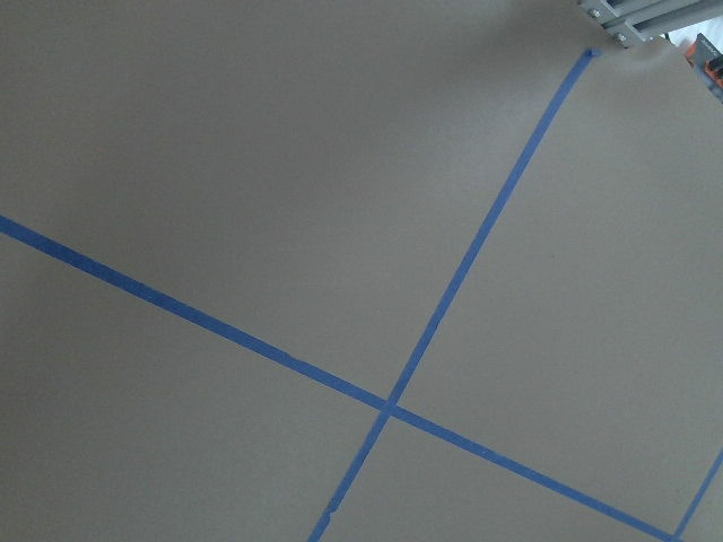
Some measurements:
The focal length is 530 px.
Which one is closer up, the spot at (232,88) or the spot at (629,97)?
The spot at (232,88).
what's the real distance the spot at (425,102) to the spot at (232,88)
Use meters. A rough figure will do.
0.15m.
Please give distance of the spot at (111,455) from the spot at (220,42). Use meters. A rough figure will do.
0.31m.
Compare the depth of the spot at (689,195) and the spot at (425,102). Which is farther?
The spot at (689,195).
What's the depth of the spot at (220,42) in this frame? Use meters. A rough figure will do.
0.36m.
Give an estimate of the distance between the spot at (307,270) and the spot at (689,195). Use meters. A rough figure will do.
0.38m.
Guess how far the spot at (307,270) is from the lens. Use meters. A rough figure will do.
0.41m.
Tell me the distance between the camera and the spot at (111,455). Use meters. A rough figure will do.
0.38m.
